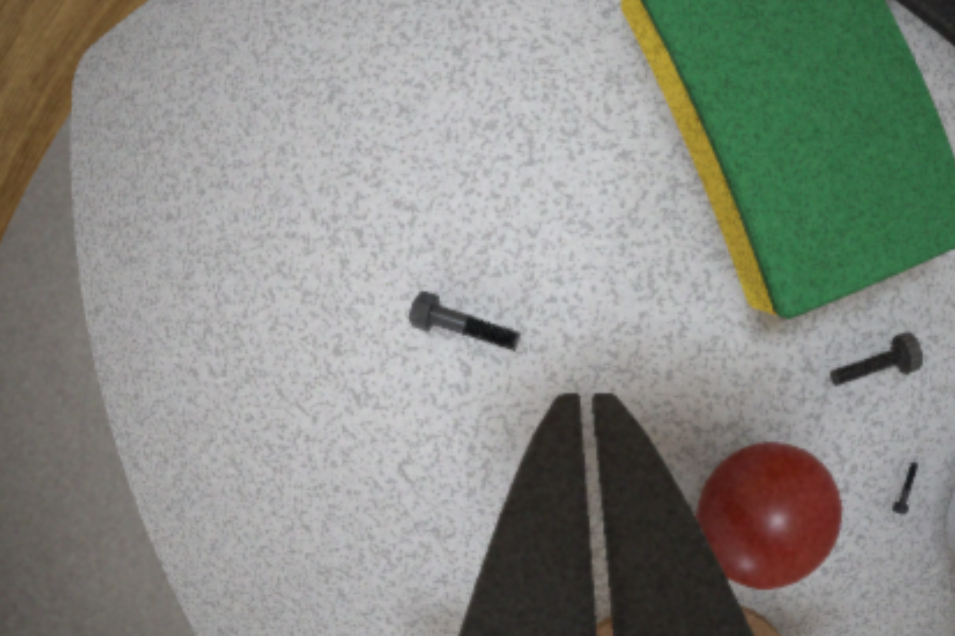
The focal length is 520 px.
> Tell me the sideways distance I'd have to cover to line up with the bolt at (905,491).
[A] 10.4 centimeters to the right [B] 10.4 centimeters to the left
A
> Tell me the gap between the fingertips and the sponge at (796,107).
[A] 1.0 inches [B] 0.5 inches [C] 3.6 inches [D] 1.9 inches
C
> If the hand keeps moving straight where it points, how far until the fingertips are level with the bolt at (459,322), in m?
0.011 meters.
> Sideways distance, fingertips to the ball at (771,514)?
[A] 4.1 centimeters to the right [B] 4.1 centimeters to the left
A
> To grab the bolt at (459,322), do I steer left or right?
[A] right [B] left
B
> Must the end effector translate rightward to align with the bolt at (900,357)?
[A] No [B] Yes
B
